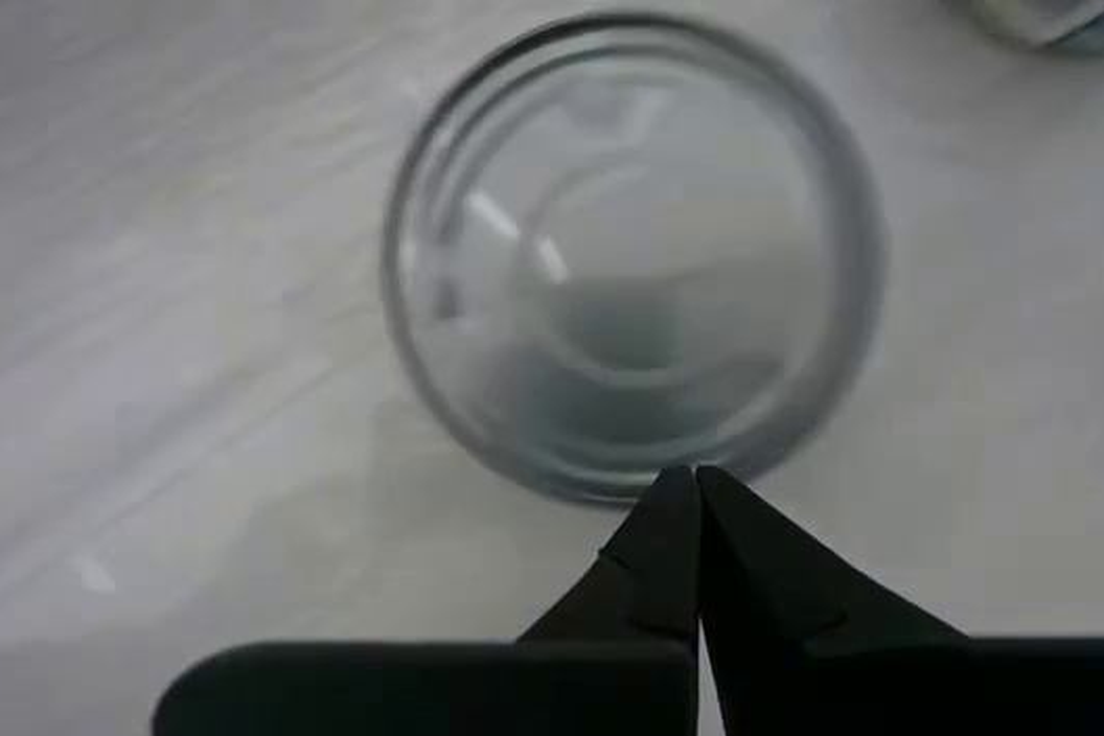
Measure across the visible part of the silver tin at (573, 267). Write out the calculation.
Real size ≈ 10.9 cm
Edges: (387, 310), (872, 199)
Size in the image = √((872 - 387)² + (310 - 199)²) = 498 px
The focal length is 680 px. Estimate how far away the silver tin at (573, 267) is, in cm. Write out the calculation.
Depth = focal length · real size / size in the image = 680 · 10.9 / 498 = 14.9 cm
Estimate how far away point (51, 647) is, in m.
0.15
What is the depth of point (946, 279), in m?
0.15
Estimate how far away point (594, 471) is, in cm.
14.9
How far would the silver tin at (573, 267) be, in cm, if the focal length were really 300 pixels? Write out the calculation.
Depth = focal length · real size / size in the image = 300 · 10.9 / 498 = 6.6 cm
